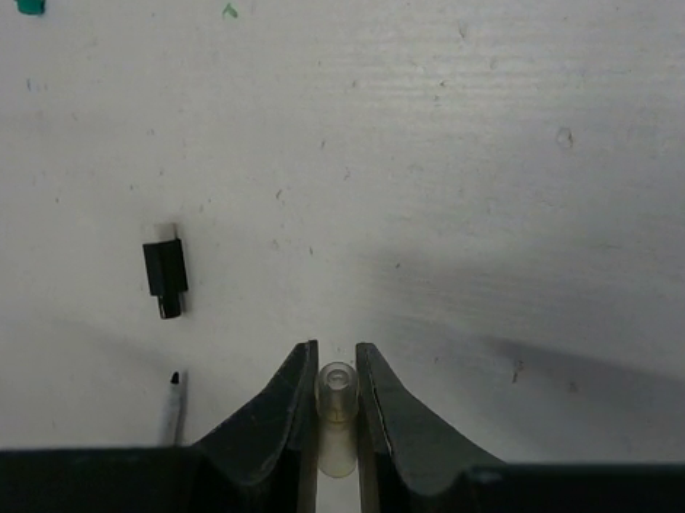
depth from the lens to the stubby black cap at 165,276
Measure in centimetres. About 23.9 cm.
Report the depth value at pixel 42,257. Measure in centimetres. About 32.5 cm.
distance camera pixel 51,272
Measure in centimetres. About 32.1 cm.
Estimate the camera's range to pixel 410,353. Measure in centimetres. About 18.2 cm.
